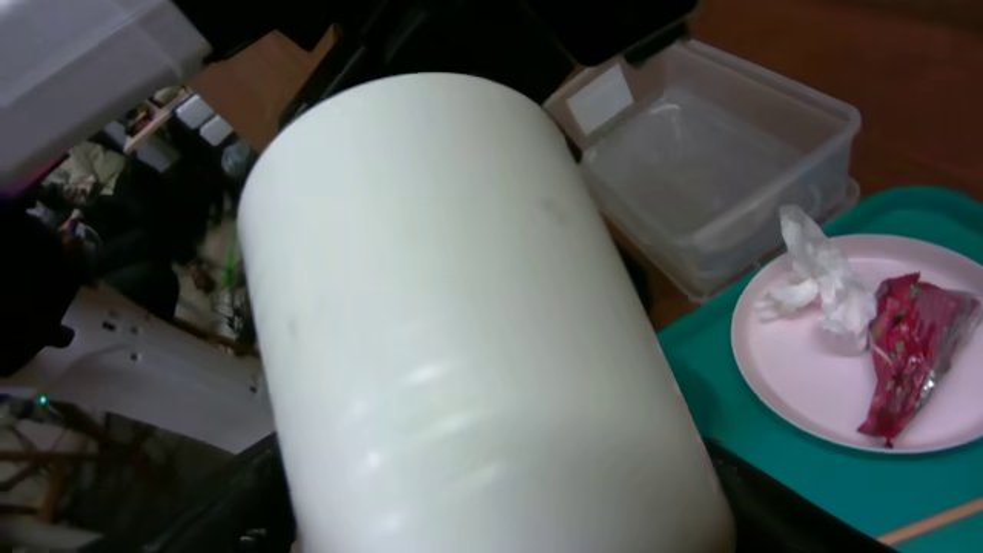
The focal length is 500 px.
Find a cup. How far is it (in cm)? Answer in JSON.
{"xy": [461, 321], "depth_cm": 6.5}
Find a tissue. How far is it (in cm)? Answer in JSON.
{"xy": [814, 277], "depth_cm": 40.1}
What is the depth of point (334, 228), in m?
0.074
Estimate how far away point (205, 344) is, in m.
0.361
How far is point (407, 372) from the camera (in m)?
0.064
